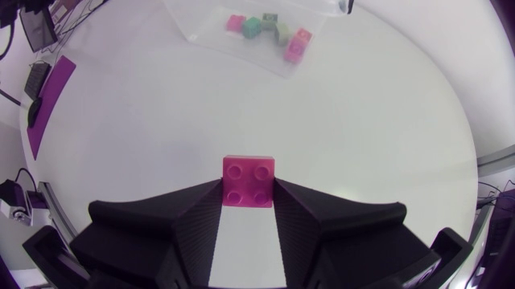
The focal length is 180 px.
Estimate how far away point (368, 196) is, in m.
0.235
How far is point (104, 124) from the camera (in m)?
0.278
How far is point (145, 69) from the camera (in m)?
0.308
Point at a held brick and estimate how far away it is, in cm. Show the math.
Position in the image: (249, 181)
Opposite edges: (247, 207), (249, 155)
Apparent size = √((249 - 247)² + (207 - 155)²) = 52 px
Real size ≈ 3.0 cm
Depth = focal length × real size / apparent size = 180 × 3.0 / 52 = 10.4 cm
